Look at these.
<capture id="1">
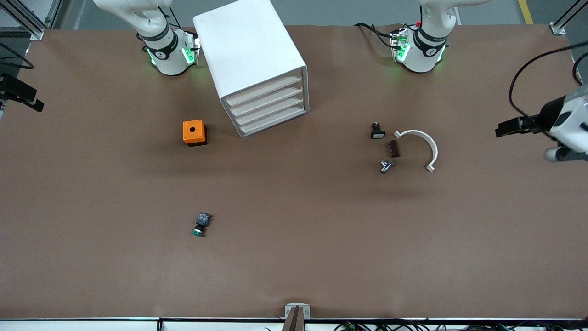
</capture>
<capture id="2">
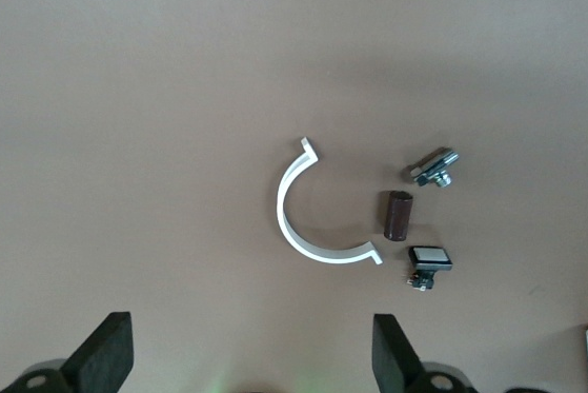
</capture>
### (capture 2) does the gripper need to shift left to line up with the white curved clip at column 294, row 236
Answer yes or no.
No.

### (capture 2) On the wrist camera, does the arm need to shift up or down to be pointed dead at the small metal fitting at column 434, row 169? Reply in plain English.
Up.

